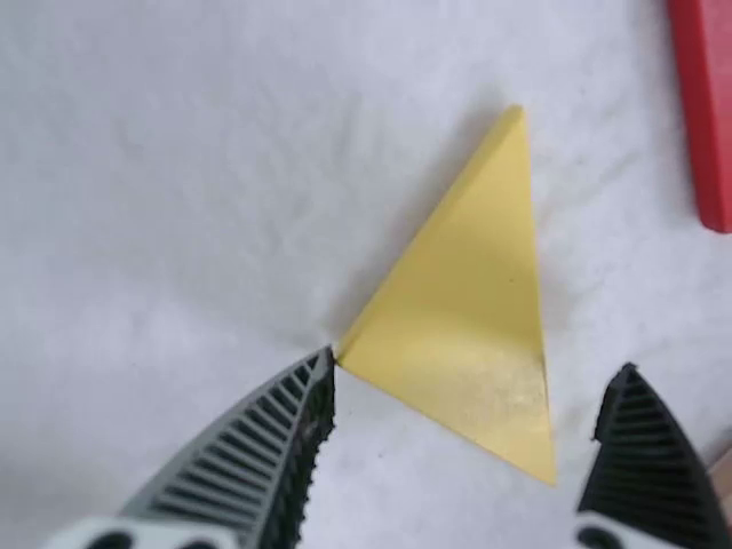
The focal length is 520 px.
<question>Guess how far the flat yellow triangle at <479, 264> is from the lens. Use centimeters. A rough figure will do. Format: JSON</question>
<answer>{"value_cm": 12}</answer>
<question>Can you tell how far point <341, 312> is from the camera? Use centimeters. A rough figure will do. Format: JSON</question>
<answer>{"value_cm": 13}</answer>
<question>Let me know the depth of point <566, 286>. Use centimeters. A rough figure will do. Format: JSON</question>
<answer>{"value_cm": 13}</answer>
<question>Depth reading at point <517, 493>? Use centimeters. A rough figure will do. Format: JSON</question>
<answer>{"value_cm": 15}</answer>
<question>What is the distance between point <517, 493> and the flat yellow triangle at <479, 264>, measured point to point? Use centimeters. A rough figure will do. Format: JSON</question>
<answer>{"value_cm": 7}</answer>
